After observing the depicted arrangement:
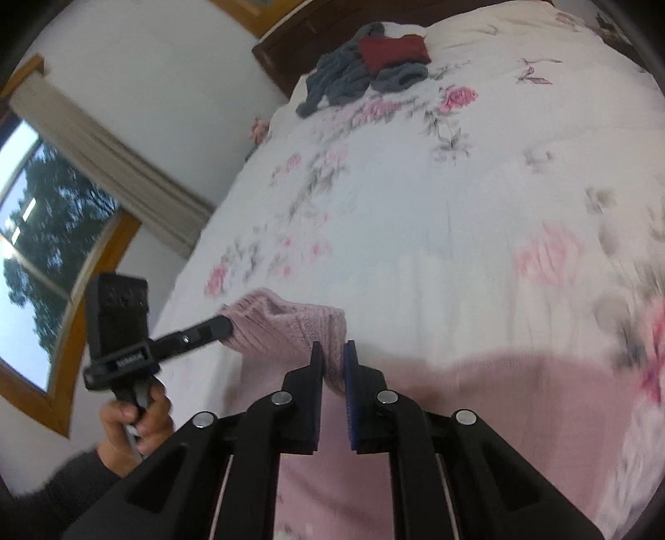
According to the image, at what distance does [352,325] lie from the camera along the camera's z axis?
30.5cm

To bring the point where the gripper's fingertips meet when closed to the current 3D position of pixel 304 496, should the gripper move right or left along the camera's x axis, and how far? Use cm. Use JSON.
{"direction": "left", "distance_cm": 3.2}

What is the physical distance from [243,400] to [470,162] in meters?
0.482

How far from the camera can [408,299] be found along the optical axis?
0.271 m

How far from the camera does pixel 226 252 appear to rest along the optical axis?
68.9cm

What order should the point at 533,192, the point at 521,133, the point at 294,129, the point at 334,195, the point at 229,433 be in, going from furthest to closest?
the point at 294,129 > the point at 334,195 > the point at 521,133 > the point at 533,192 > the point at 229,433

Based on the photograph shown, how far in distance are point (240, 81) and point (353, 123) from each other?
4.784ft

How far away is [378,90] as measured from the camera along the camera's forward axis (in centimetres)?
63.0

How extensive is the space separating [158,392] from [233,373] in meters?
0.199

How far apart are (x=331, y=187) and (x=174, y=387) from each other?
0.595m

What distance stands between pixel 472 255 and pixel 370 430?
9.03 inches

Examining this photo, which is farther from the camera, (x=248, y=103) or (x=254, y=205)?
(x=248, y=103)

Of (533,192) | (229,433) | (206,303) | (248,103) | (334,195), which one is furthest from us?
(248,103)

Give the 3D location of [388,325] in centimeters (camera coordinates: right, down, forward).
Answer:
(6.0, 4.5, 27.1)

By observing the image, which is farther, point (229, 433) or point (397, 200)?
point (397, 200)

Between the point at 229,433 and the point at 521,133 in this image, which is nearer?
the point at 229,433

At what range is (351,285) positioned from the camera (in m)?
0.341

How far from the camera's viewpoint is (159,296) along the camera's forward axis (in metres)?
1.227

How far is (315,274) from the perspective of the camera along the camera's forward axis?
403 millimetres

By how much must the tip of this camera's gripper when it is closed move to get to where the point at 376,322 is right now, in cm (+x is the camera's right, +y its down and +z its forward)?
(4.8, 0.8, 15.3)

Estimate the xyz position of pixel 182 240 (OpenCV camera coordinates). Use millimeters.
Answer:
(-827, -236, 1226)

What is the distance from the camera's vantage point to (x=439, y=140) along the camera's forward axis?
0.369 metres

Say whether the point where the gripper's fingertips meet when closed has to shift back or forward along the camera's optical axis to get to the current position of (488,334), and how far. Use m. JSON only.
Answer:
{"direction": "forward", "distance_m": 0.060}

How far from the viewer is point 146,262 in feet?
3.823

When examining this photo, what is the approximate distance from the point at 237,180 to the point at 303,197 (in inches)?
26.71

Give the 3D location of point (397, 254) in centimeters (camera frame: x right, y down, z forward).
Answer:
(8.2, -3.6, 31.4)

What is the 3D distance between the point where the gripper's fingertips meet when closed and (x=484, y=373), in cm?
13.6
